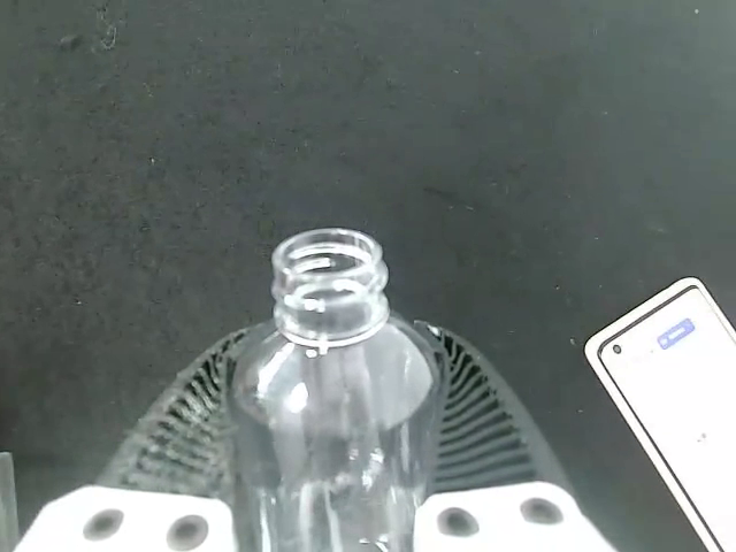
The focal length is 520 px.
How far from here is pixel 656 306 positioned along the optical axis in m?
0.271

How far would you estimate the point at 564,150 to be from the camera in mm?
287

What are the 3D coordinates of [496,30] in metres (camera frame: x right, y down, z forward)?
(0.076, -0.135, 0.296)

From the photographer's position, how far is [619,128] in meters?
0.293

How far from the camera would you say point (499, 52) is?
0.965 ft

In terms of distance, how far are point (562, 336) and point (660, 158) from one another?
118 mm

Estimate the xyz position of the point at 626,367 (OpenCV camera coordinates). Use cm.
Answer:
(13.3, 4.9, 26.3)

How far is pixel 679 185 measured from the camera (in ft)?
0.945

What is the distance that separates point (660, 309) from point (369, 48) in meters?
0.205

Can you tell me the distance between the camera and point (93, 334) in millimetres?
240

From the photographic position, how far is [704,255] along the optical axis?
0.918ft

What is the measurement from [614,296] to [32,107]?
30.8 centimetres

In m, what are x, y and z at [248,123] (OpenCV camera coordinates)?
(-0.058, -0.074, 0.268)

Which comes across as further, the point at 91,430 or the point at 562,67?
the point at 562,67

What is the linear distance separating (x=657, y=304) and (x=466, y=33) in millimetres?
178

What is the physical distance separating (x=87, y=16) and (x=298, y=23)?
0.356ft

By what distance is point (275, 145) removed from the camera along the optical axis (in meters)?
0.268

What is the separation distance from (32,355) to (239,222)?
10.9 cm

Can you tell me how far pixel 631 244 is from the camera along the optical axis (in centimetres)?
27.9
